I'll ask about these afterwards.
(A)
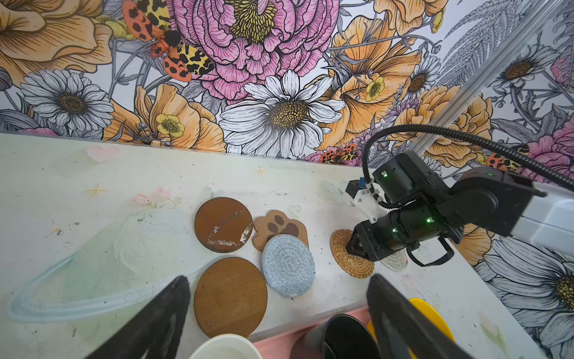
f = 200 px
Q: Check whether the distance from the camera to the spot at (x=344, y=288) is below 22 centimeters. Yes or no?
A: no
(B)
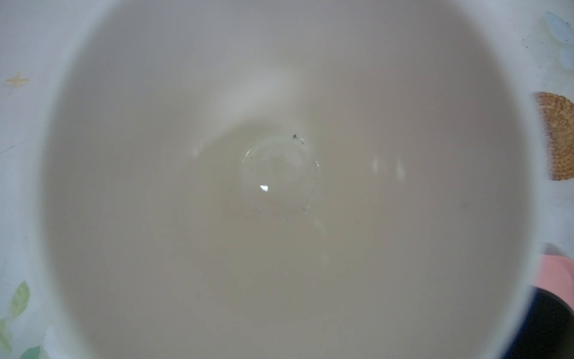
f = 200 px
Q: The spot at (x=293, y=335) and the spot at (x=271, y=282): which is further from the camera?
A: the spot at (x=271, y=282)
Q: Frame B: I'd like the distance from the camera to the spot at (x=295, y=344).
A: approx. 5.8 centimeters
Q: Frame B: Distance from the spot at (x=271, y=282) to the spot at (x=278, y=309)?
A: approx. 11.2 centimeters
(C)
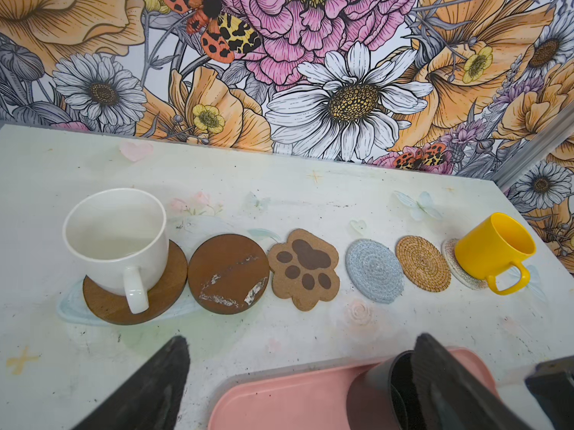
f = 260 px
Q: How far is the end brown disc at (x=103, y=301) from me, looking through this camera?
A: approx. 30.6 centimeters
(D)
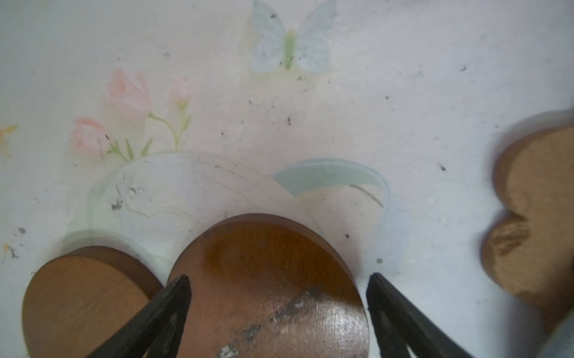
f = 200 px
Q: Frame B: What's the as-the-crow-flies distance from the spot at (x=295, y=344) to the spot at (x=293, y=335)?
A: approx. 0.3 centimeters
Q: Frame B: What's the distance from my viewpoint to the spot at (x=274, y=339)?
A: approx. 6.2 centimeters
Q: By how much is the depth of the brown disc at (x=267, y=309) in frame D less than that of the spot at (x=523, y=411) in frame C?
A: 5.0 centimeters
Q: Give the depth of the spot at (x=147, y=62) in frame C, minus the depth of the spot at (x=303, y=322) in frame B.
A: 26.4 centimeters
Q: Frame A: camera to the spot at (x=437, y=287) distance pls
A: approx. 48.1 centimeters
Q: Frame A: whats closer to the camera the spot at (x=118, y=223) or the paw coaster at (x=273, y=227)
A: the spot at (x=118, y=223)
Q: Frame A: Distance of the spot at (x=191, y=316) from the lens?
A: approx. 28.1 centimeters
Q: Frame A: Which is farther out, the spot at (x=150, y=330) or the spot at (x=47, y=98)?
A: the spot at (x=47, y=98)
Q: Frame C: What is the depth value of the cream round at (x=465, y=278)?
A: approx. 46.3 centimeters
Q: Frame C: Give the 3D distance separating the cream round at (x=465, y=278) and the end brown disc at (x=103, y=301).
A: approx. 55.8 centimeters
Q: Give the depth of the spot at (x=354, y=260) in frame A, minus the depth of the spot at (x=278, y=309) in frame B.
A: 37.3 centimeters
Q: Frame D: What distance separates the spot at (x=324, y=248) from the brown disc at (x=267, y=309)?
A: approx. 4.2 centimeters
